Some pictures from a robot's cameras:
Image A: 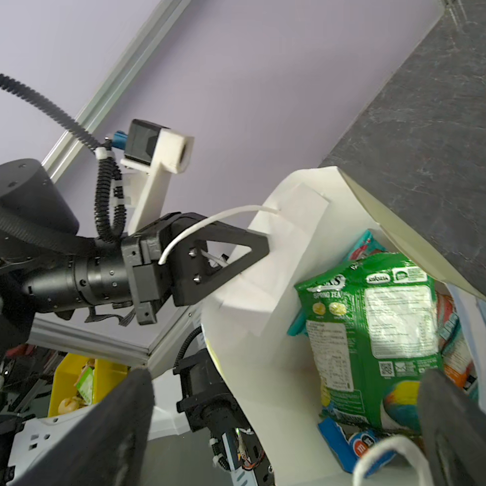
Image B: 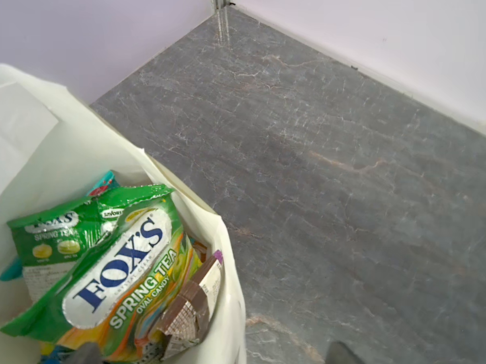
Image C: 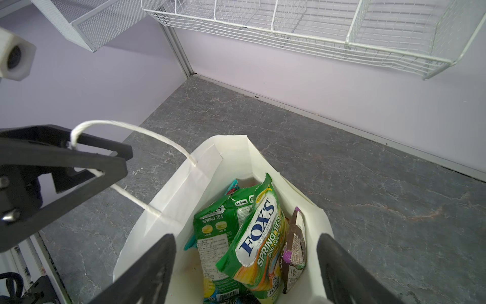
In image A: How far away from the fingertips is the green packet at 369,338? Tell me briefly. Approximately 24.0cm.
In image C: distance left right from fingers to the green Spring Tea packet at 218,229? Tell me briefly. About 4.0cm to the left, I think.
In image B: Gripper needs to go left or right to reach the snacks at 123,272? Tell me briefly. Left!
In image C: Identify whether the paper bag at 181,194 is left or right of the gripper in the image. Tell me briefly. My answer: left.
